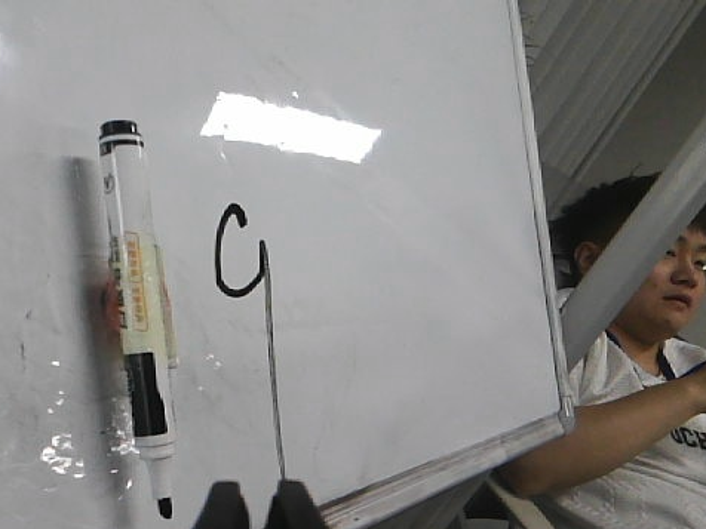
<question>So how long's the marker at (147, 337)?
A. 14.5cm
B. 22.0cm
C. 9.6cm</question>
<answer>A</answer>
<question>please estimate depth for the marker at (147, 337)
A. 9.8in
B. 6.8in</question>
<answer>A</answer>
